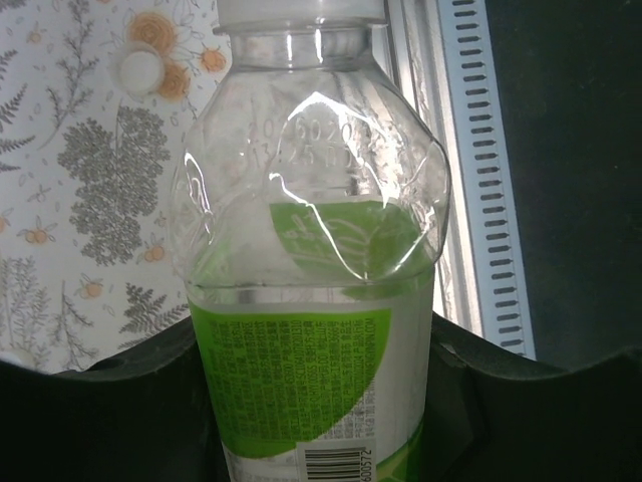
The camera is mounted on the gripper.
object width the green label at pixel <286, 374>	3 centimetres
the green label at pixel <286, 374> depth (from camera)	7 centimetres
